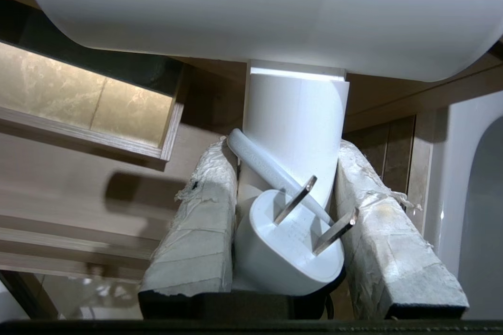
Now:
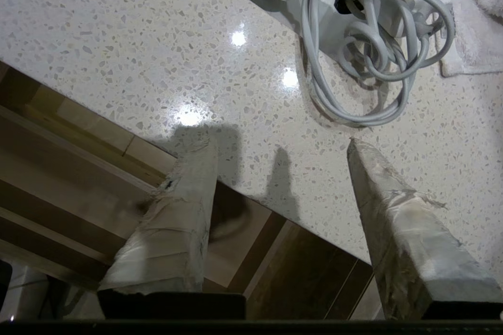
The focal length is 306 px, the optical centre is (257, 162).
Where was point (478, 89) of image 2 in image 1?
out of view
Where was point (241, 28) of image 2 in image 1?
out of view
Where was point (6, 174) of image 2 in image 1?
out of view
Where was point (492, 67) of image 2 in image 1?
out of view
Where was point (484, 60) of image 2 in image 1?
out of view
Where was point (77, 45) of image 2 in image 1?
out of view
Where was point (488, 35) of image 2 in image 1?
out of view
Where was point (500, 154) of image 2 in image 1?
out of view
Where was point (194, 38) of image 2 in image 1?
out of view
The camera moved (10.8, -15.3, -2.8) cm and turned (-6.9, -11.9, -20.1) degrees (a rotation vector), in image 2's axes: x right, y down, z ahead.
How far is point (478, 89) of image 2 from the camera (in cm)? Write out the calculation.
Match in image 1: out of view, so can't triangulate
Estimated depth ≈ 25.9 cm
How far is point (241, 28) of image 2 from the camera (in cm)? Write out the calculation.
Match in image 1: out of view, so can't triangulate
Estimated depth ≈ 21.6 cm
